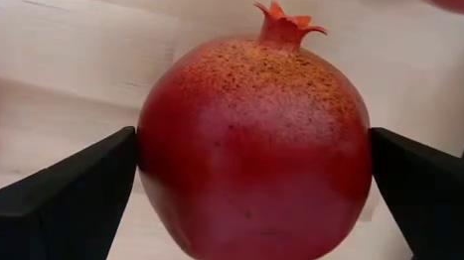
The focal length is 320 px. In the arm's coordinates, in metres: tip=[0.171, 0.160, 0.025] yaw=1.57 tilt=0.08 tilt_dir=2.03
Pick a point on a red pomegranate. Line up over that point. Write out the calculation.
Red pomegranate: pixel (253, 153)
Spot straight below the gripper: (257, 139)
Error right in the image ~ -0.006 m
Error up in the image ~ 0.011 m, after correcting for the viewing angle (in raw pixels, the point is below the landing spot)
Image right, in the arm's axes = (cos(yaw), sin(yaw)) = (cos(1.57), sin(1.57)) = (0.001, 1.000)
Image up, in the arm's axes = (-sin(yaw), cos(yaw)) = (-1.000, 0.001)
Move = error right * image right + error up * image up = -0.006 * (0.001, 1.000) + 0.011 * (-1.000, 0.001) = (-0.011, -0.006) m
Target = tip + move = (0.171, 0.160) + (-0.011, -0.006) = (0.160, 0.154) m
Length of the move = sqrt((-0.011)**2 + (-0.006)**2) = 0.013 m
Lined up to begin with (within 0.02 m)? 0.013 < 0.02, so yes
